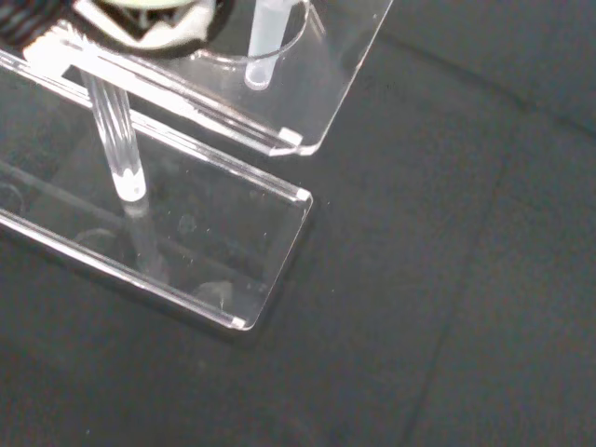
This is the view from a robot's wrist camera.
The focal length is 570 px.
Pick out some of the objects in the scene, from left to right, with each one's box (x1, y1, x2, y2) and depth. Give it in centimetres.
1. clear acrylic rack: [0, 0, 391, 331]; 34.2 cm
2. translucent plastic tube: [81, 71, 146, 202]; 25.0 cm
3. translucent plastic tube: [245, 0, 301, 90]; 17.2 cm

